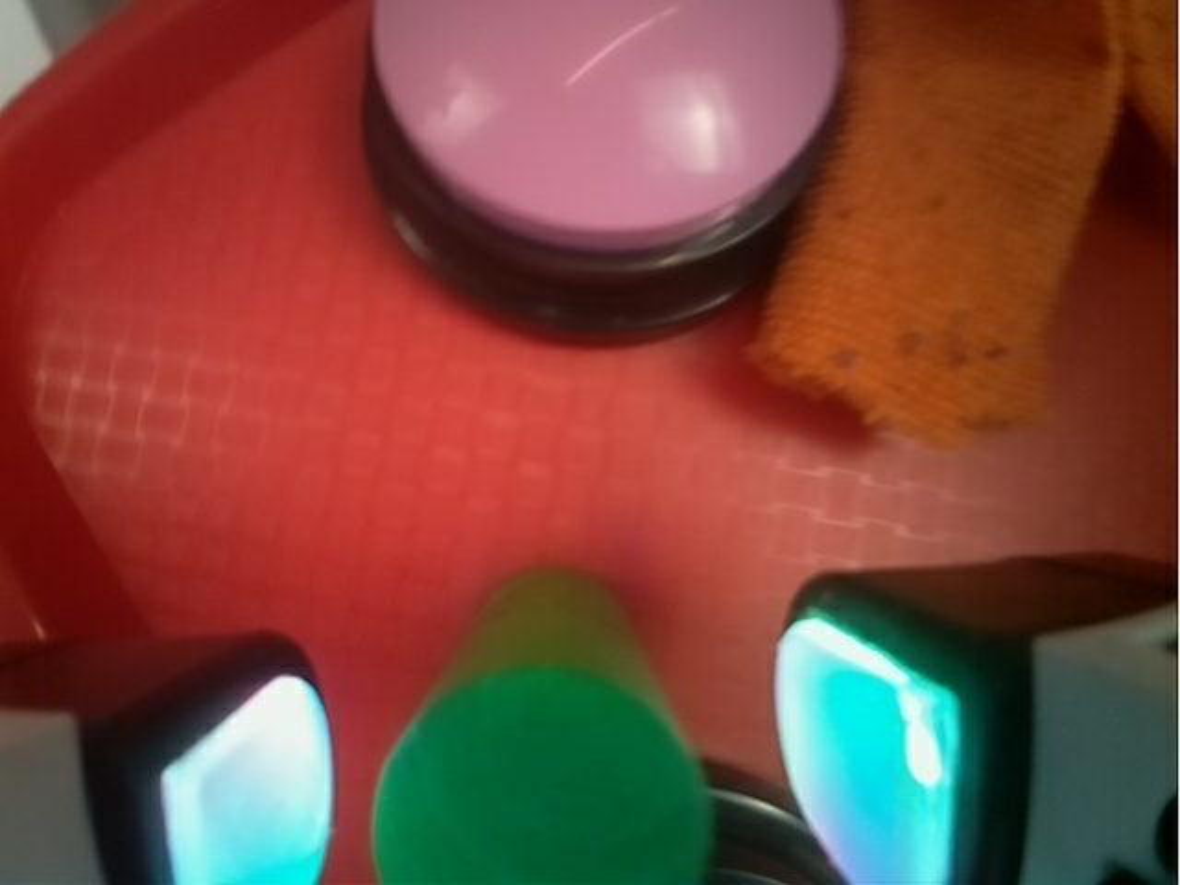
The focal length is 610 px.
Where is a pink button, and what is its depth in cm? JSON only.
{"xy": [592, 124], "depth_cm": 8.3}
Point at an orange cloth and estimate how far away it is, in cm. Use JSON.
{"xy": [911, 303], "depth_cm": 8.7}
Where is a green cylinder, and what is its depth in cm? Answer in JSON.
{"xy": [546, 769], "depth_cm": 5.2}
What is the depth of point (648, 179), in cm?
8.3
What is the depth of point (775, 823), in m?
0.095
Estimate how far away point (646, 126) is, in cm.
8.3
